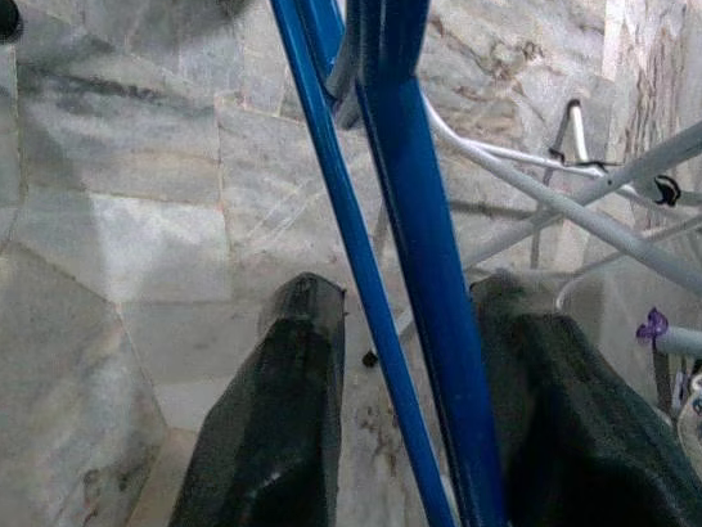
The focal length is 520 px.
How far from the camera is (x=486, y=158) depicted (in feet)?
2.488

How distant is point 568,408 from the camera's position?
0.061 metres

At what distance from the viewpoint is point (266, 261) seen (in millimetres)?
847

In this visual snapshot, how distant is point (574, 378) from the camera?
0.211 feet

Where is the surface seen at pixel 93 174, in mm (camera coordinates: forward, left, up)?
(718, 355, 123)

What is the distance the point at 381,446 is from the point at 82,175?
69.0 centimetres

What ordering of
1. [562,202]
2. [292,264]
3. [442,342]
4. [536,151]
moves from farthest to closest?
[536,151], [292,264], [562,202], [442,342]

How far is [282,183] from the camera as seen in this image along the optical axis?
2.784 ft

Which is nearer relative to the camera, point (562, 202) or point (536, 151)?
point (562, 202)

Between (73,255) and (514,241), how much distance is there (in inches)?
24.59

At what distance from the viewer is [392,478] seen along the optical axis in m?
1.011

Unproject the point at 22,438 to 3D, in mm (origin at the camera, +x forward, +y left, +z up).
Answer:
(717, 448, -240)

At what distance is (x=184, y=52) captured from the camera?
0.756 metres

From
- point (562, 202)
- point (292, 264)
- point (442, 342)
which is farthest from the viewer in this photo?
point (292, 264)

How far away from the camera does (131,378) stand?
0.771 meters

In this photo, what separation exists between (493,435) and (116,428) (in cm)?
81.5

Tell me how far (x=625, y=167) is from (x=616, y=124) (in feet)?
2.555

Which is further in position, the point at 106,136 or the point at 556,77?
the point at 556,77

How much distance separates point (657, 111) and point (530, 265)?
0.619 meters

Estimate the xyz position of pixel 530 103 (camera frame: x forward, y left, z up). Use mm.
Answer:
(1119, -390, 348)

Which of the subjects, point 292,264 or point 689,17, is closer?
point 292,264

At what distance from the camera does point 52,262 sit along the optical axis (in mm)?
709

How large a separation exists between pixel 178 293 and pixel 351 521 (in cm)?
53.8
